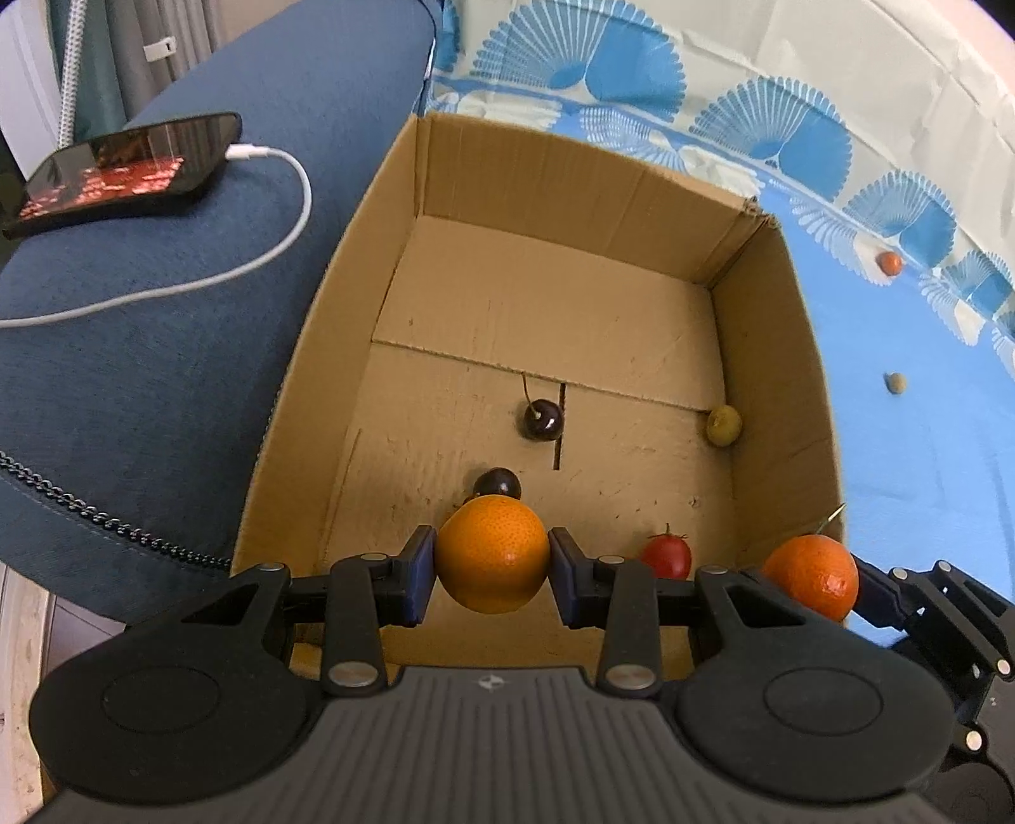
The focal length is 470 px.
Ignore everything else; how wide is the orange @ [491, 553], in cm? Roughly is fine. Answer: 3 centimetres.
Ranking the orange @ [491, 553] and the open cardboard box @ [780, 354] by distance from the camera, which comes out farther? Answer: The open cardboard box.
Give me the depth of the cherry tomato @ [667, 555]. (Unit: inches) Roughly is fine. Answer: 10 inches.
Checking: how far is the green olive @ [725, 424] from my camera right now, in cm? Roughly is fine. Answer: 30 centimetres.
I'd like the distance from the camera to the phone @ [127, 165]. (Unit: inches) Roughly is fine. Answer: 7 inches.
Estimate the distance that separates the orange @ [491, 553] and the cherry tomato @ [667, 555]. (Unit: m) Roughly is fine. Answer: 0.17 metres.
